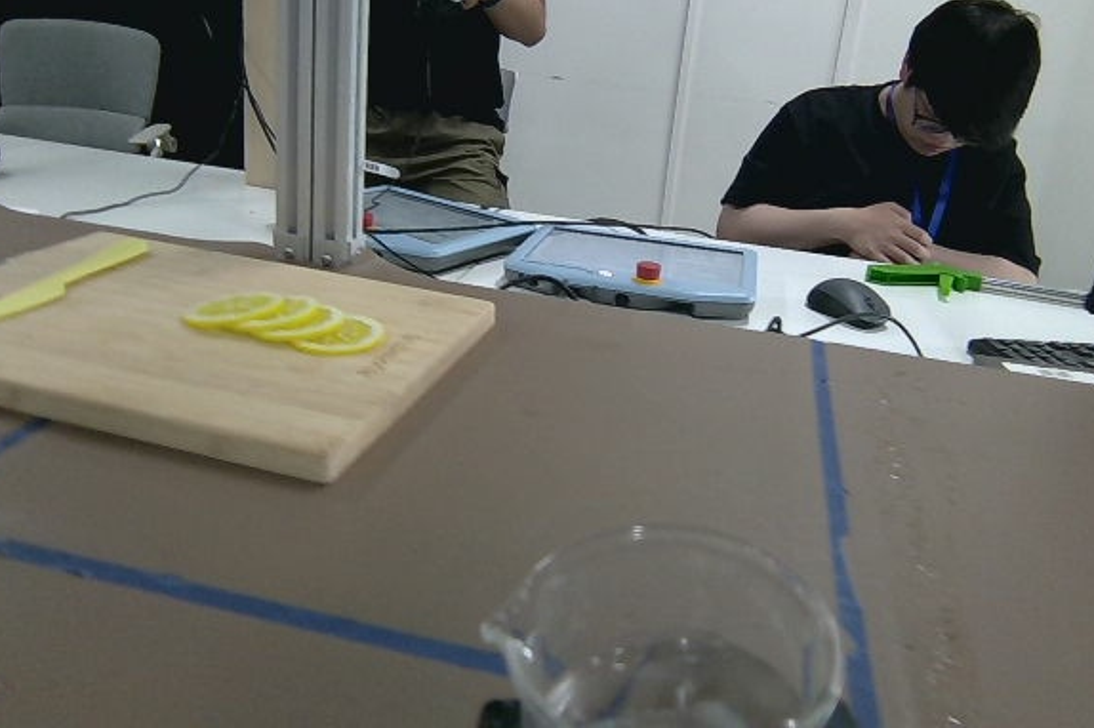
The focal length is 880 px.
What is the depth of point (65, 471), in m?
0.405
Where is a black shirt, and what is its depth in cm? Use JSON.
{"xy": [828, 151], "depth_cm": 154.0}
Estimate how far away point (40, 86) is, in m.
2.508
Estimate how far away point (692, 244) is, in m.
1.188
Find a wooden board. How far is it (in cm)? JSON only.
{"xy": [109, 361], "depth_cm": 47.8}
